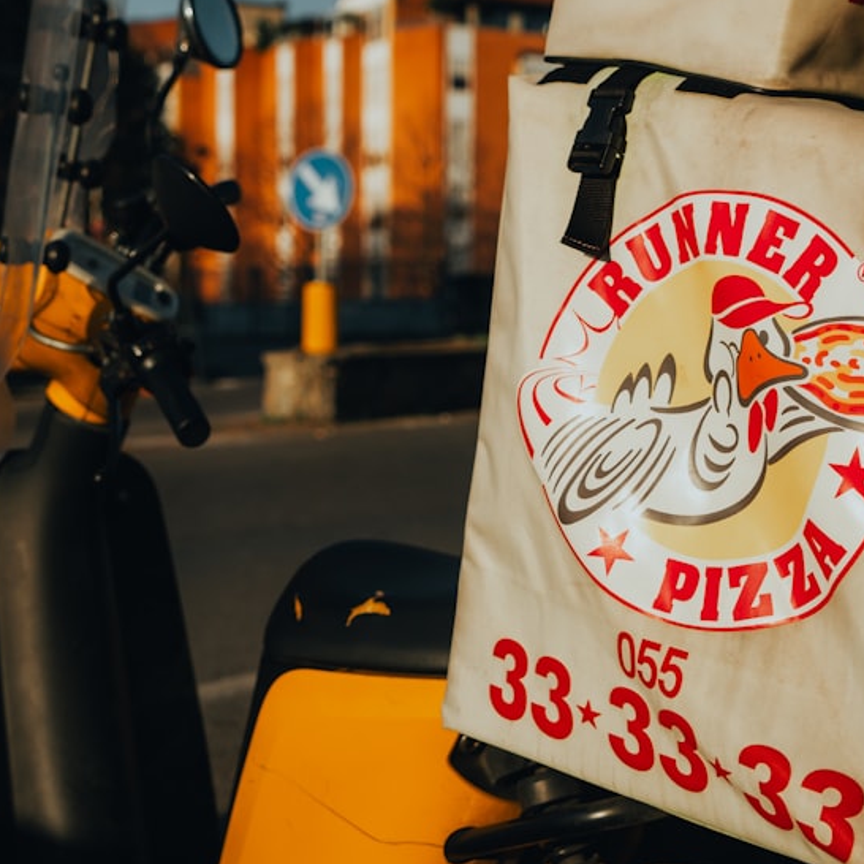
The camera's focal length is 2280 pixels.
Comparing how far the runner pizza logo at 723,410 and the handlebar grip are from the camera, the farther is the handlebar grip.
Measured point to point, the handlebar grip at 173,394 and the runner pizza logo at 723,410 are 0.72 m apart.
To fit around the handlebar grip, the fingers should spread 0.03 m.
